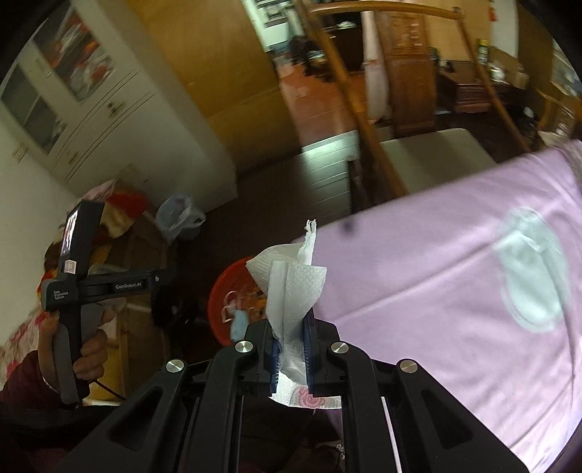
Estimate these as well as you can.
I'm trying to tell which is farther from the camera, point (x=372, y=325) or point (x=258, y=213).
point (x=258, y=213)
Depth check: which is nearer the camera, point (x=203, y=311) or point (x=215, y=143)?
point (x=203, y=311)
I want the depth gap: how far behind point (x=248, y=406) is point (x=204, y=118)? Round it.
~34 cm
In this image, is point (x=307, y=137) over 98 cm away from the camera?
yes
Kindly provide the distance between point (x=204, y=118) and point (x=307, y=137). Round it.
~91 cm
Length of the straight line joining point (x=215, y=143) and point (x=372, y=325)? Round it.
~143 cm
